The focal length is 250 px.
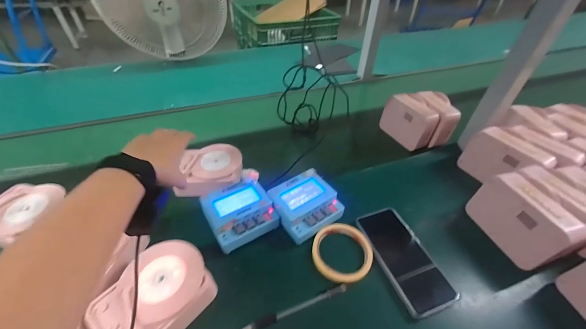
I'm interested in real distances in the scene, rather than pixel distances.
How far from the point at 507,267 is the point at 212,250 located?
46.8 centimetres

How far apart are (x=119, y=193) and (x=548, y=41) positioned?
2.177 ft

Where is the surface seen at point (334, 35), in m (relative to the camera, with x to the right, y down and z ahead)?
(0.229, -0.711, 1.365)

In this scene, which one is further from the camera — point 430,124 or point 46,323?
point 430,124

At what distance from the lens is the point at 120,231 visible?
0.239 m

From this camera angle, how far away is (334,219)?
16.92 inches

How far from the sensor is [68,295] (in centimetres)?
18.4

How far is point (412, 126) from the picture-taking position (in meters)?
0.581

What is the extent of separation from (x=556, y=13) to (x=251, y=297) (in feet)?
2.137

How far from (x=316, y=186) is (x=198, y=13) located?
861 millimetres

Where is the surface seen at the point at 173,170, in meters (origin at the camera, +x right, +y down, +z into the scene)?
(-0.188, 0.009, 0.393)

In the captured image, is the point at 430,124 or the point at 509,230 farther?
the point at 430,124

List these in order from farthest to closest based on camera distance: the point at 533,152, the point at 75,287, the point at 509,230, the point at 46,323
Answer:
the point at 533,152
the point at 509,230
the point at 75,287
the point at 46,323

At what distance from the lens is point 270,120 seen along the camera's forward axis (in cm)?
68.4

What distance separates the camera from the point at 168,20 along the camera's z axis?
0.829 m

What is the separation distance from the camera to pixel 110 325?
288mm

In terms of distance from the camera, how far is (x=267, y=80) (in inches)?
37.40

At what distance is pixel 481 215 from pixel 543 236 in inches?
3.49

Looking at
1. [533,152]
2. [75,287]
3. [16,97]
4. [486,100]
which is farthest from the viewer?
[16,97]

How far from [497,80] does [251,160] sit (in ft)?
1.886

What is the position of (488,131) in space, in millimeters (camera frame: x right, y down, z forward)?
(393, -66, 500)

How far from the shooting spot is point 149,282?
319 mm
